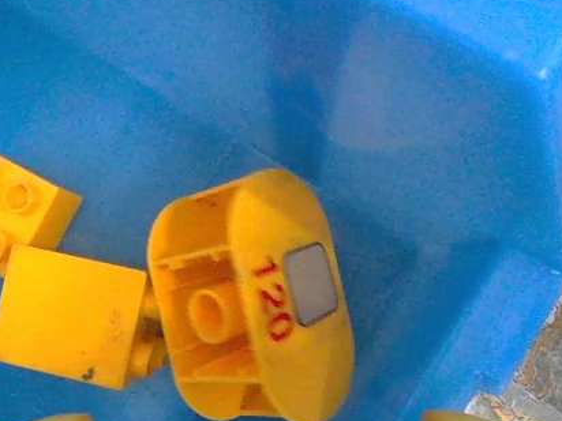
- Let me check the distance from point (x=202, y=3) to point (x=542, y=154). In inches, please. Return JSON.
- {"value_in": 2.4}
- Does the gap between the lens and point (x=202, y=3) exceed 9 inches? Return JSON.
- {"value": false}
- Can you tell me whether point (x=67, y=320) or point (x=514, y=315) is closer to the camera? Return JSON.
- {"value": "point (x=514, y=315)"}
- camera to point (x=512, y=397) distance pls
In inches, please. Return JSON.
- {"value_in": 6.5}
